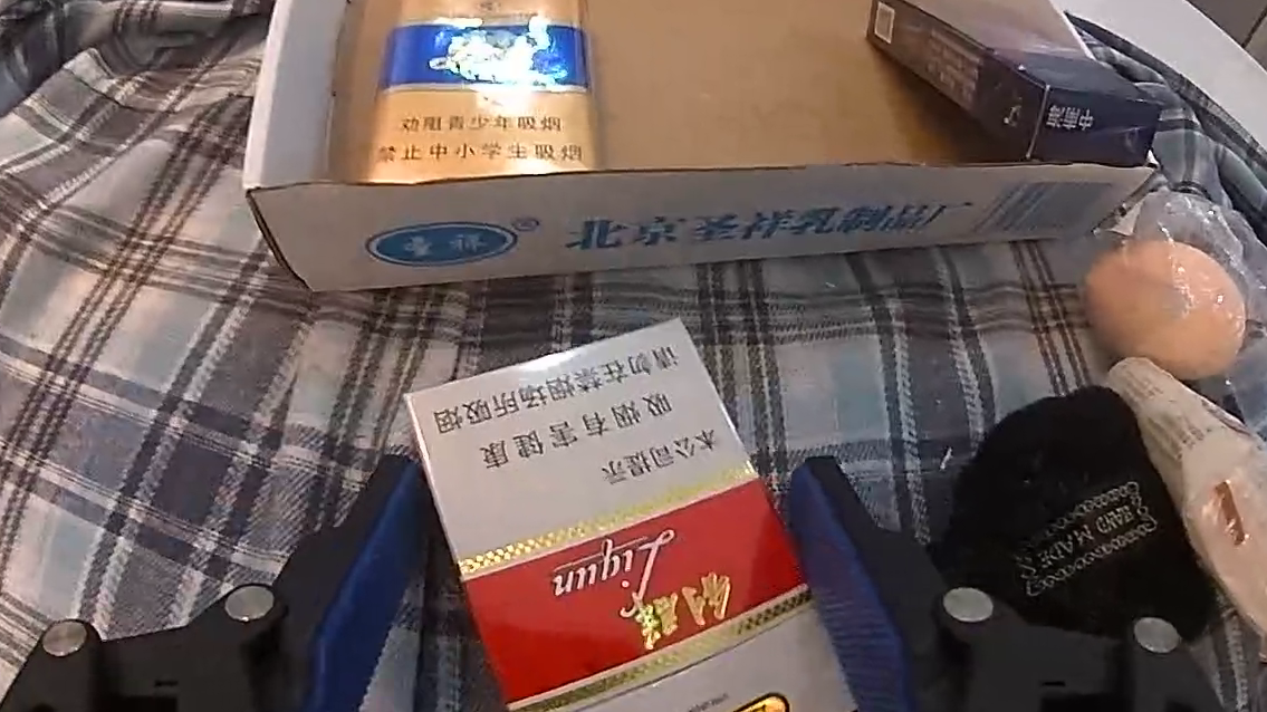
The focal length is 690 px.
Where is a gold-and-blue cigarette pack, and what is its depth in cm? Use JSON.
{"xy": [487, 84], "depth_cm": 16.0}
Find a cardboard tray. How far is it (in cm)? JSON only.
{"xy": [608, 238], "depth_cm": 14.7}
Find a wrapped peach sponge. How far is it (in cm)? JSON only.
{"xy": [1167, 305], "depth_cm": 13.5}
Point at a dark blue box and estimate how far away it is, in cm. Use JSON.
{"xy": [1010, 71], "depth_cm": 14.7}
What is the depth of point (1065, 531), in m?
0.104
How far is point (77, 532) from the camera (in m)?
0.113
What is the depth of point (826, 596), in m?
0.092
